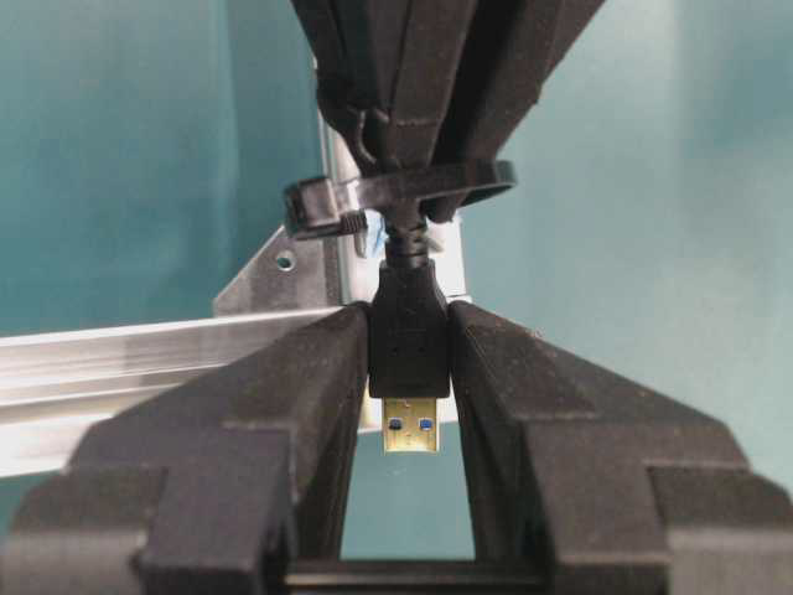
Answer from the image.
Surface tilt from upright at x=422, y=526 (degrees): 90
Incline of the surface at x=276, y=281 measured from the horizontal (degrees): 8
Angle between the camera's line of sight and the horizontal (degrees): 79
